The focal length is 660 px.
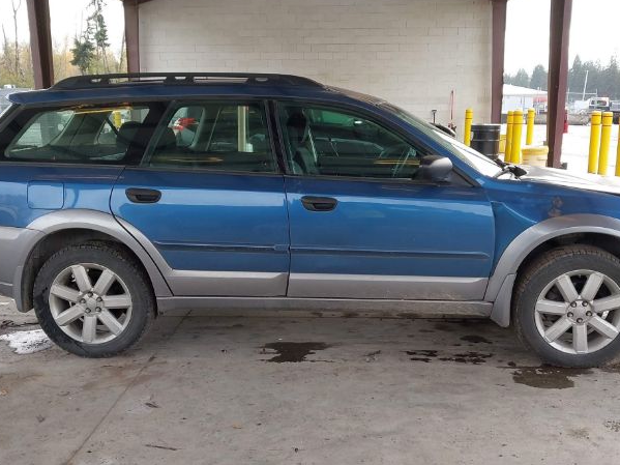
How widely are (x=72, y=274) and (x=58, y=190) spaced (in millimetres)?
520

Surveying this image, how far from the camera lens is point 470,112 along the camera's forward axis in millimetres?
16619

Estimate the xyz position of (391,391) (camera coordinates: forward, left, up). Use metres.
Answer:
(3.60, -0.45, -0.88)

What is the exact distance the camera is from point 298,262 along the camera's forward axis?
12.9 ft

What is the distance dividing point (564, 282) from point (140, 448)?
2484 mm

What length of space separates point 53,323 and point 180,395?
107 cm

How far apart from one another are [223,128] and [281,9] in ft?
49.1

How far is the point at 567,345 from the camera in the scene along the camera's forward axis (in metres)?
3.86

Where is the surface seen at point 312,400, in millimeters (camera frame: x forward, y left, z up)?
(3497, -11, -898)

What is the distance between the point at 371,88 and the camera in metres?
18.2

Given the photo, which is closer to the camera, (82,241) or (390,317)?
(82,241)

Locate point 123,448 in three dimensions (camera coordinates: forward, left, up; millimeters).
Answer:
(3022, 860, -1000)

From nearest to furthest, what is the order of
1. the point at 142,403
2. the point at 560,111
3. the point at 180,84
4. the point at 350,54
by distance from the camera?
1. the point at 142,403
2. the point at 180,84
3. the point at 560,111
4. the point at 350,54

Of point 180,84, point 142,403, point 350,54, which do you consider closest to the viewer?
point 142,403

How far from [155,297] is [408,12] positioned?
15536 mm

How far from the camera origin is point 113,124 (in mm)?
4142

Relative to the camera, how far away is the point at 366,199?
3816mm

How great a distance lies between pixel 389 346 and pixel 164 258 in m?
1.56

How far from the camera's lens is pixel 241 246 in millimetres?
3915

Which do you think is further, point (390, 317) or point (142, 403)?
point (390, 317)

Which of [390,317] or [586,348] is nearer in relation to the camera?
[586,348]

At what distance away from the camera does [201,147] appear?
4028 mm

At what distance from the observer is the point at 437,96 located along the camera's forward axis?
1813 cm
